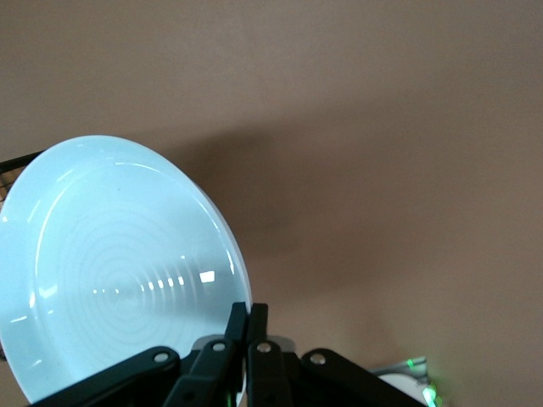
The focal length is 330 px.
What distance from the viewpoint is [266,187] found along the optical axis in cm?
49.8

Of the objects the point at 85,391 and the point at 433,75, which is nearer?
the point at 85,391

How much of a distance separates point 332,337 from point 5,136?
2.011 ft

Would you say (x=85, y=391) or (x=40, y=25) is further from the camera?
(x=40, y=25)

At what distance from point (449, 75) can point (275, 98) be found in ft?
0.798

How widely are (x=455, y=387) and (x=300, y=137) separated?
61.1 centimetres

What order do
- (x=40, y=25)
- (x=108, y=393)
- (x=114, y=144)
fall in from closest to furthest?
(x=108, y=393), (x=114, y=144), (x=40, y=25)

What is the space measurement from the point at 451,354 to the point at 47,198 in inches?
28.32

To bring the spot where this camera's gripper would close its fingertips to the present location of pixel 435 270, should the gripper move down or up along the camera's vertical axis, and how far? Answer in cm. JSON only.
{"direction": "down", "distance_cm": 5.5}

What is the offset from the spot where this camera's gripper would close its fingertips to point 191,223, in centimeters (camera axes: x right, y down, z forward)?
(-3.4, -5.0, 1.4)

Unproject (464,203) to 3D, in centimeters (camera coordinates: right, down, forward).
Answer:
(30.5, -0.1, 52.2)

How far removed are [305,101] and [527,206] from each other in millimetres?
403

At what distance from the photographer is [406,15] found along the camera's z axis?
422mm

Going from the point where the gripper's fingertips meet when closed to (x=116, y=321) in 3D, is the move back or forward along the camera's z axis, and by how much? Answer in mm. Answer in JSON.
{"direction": "forward", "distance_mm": 35}

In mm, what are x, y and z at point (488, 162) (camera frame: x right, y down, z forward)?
(329, -65, 498)

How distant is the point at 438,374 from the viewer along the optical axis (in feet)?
2.143

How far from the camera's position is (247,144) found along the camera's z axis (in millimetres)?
473

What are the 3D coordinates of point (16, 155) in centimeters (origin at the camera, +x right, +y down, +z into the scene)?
(-36.8, -7.1, 46.6)

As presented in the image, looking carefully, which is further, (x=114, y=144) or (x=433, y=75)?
(x=433, y=75)

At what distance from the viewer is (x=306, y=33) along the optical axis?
424 millimetres

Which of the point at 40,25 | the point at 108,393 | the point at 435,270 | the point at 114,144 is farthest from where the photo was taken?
the point at 435,270

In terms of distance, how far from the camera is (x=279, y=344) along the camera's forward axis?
12.6 cm

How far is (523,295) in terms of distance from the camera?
1.942 feet

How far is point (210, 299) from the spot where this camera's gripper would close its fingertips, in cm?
3.1

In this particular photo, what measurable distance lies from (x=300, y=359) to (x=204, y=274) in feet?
0.277

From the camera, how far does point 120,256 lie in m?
0.192

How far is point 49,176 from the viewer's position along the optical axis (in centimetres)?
18.2
